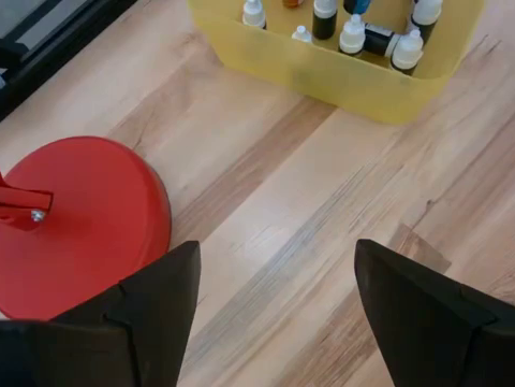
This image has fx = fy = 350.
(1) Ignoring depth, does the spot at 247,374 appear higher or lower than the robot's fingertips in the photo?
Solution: Lower
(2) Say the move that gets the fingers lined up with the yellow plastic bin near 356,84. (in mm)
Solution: Right 61 mm and up 47 mm
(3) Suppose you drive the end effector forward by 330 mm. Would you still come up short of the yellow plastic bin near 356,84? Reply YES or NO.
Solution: NO
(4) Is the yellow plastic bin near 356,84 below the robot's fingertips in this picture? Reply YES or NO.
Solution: NO
